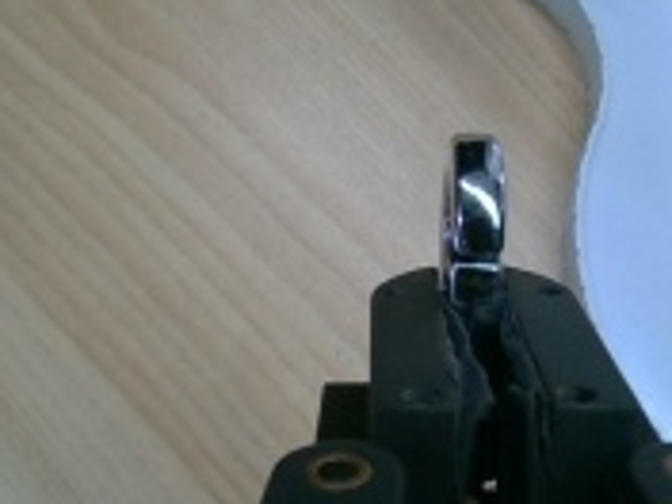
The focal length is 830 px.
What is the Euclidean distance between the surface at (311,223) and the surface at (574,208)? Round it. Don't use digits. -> Seven centimetres
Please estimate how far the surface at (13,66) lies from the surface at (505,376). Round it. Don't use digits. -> Twenty-two centimetres
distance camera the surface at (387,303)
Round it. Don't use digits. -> Eleven centimetres
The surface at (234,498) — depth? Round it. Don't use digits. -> Twenty-one centimetres
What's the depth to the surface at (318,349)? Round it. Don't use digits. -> Twenty-two centimetres
